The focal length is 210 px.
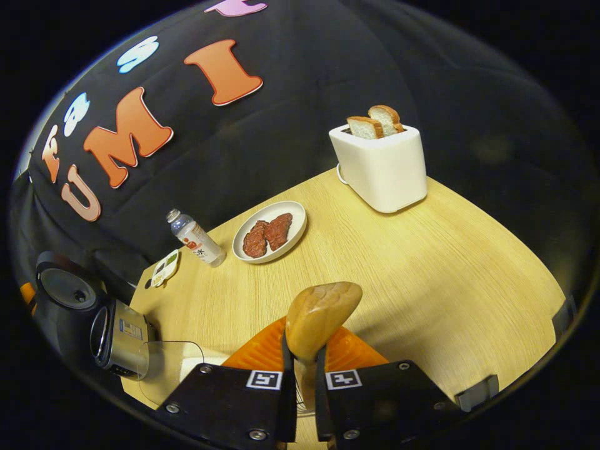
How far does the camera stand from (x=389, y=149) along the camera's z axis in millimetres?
262

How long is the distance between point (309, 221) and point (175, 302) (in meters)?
0.45

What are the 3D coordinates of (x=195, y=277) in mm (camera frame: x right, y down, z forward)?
(-298, 169, 497)

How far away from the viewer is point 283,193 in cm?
65.1

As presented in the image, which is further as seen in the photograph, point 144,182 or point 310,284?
point 144,182

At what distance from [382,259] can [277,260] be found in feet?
0.69

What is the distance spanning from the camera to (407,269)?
257mm

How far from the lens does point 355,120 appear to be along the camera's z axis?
1.056 ft

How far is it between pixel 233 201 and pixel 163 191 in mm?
276

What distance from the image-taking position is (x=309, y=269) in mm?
350

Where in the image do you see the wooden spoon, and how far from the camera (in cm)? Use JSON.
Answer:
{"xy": [317, 325], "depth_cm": 8.7}

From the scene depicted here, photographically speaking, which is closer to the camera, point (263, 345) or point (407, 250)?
point (263, 345)

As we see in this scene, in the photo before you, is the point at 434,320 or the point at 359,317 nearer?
the point at 434,320

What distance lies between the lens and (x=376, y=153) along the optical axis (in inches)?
10.65

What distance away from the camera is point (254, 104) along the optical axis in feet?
1.58

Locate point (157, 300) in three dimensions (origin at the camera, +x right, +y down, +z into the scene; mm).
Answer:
(-475, 281, 497)

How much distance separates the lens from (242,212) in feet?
2.33

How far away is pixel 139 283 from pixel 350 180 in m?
1.03
